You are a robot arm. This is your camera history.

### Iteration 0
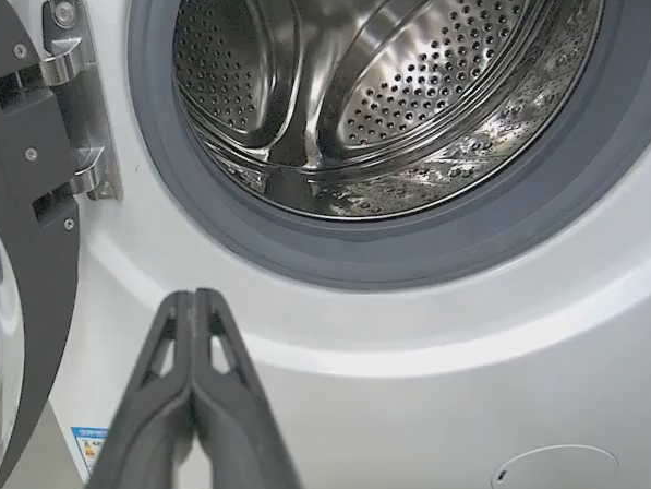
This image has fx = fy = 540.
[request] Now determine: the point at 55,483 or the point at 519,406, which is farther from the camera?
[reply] the point at 55,483
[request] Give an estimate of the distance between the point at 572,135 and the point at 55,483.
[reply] 64.7cm
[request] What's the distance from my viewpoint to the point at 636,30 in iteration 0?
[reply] 36.9cm

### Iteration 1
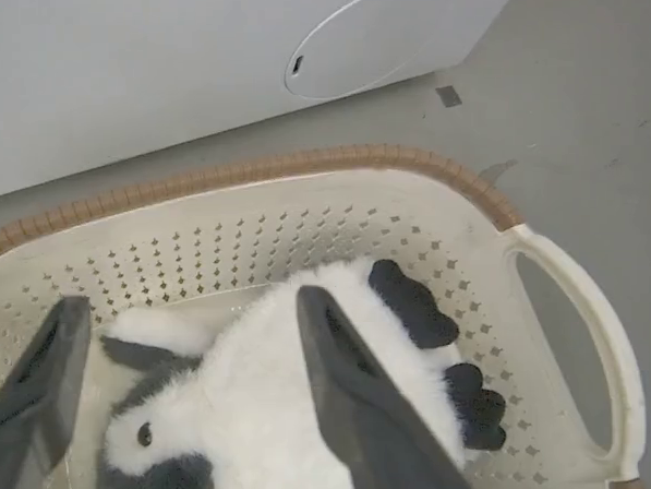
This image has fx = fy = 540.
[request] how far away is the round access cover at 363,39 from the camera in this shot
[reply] 37.7cm

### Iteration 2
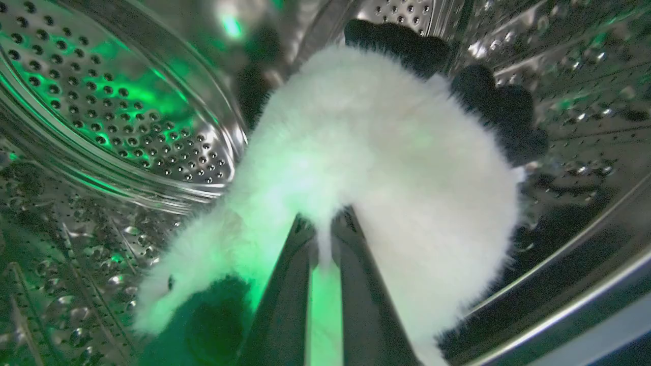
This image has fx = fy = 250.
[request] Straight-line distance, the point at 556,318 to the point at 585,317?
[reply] 1.1cm
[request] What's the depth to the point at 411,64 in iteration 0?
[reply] 66.1cm
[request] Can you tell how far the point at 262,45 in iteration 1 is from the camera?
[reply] 33.3cm

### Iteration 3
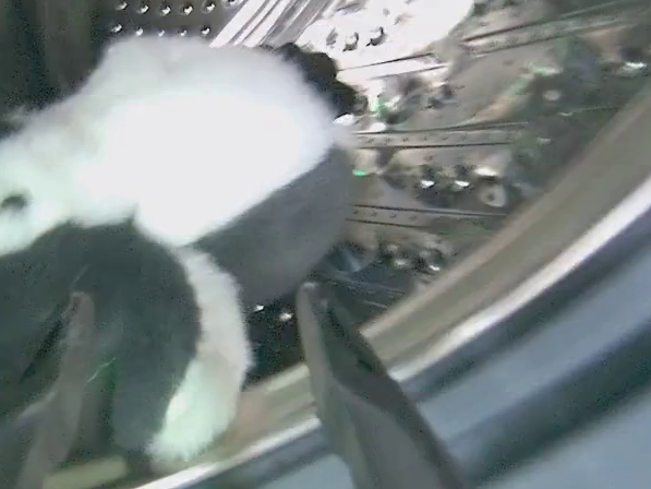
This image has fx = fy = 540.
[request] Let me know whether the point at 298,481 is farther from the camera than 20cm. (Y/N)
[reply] N
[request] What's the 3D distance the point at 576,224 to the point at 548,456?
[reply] 5.8cm
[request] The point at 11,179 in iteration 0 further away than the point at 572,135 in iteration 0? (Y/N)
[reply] N
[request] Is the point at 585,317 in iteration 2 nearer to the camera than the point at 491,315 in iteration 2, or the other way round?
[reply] the point at 585,317 in iteration 2
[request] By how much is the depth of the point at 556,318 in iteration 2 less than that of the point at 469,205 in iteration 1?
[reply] 18.5cm
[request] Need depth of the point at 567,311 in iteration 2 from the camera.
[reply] 10.7cm
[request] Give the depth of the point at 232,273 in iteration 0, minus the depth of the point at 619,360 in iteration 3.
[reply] 29.3cm
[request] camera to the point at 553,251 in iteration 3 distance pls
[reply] 15.3cm
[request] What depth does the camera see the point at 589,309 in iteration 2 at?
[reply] 10.2cm
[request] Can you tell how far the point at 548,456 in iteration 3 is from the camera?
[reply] 13.3cm
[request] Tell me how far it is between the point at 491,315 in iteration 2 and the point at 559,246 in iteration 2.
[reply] 5.1cm
